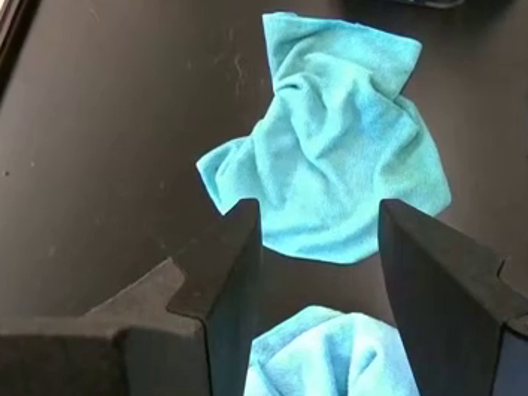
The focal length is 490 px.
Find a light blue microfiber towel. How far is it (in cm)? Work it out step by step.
Pixel: (337, 153)
Edge pixels: (291, 254), (389, 34)
Size in the image = sqrt((389 - 291)^2 + (254 - 34)^2) = 241 px
Actual size: about 23.4 cm
Distance = focal length * actual size / size in the image = 490 * 23.4 / 241 = 47.6 cm
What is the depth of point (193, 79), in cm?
51.1
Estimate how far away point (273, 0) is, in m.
0.526
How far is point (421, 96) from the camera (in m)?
0.477
